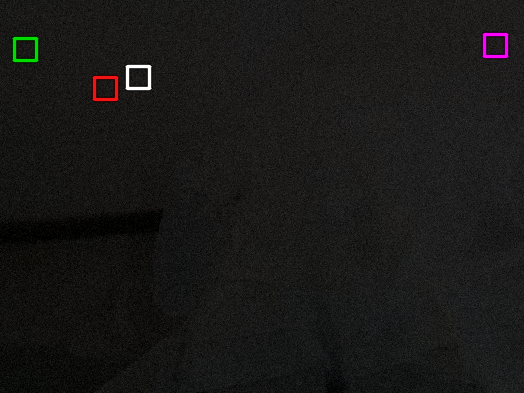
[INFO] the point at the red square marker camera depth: 497 mm
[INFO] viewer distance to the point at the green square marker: 442 mm
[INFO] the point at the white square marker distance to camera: 487 mm
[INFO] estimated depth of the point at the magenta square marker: 487 mm
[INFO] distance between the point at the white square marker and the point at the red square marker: 34 mm
